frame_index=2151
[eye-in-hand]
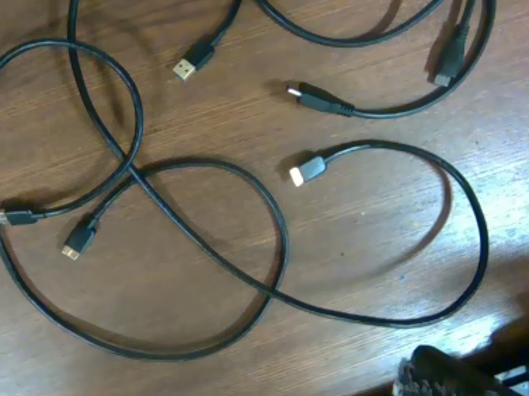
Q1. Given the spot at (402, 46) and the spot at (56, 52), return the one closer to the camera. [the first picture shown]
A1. The spot at (56, 52), it seems.

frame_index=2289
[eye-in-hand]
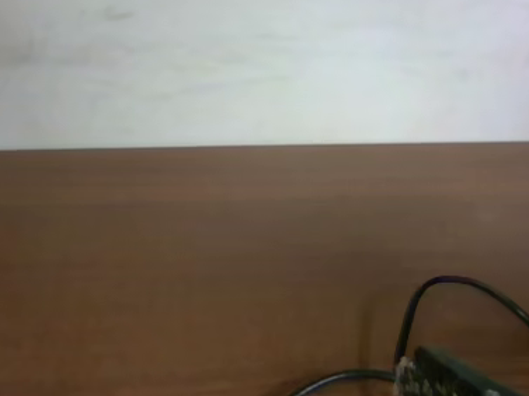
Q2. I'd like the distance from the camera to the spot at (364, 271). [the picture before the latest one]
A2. Maybe 36.7 centimeters.

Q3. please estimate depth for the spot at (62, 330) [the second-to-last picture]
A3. Close to 32.6 centimeters.

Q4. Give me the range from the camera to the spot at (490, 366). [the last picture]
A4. Close to 32.9 centimeters.

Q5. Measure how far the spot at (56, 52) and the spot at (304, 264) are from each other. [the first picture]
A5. Roughly 24.2 centimeters.

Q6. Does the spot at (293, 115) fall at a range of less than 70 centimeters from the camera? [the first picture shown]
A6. yes

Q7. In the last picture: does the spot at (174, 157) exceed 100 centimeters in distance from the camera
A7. no

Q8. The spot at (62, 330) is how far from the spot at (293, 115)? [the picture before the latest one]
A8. Somewhere around 23.9 centimeters.

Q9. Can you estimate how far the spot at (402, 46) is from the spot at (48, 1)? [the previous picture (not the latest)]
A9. I get 26.1 centimeters.

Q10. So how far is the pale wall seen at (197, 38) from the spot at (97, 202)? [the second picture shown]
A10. That's roughly 23.9 centimeters.

